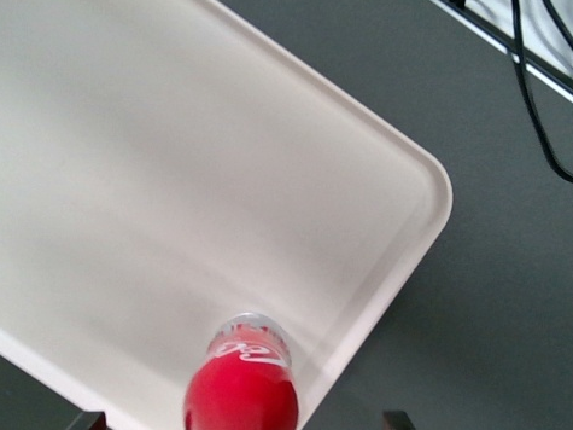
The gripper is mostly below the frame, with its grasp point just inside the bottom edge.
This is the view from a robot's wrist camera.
fingertip-to-beige tray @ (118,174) lateral offset: 4 inches left
the beige tray ahead of fingertips along the gripper's pointing direction: 6 inches
the coke bottle distance from fingertips: 1 inch
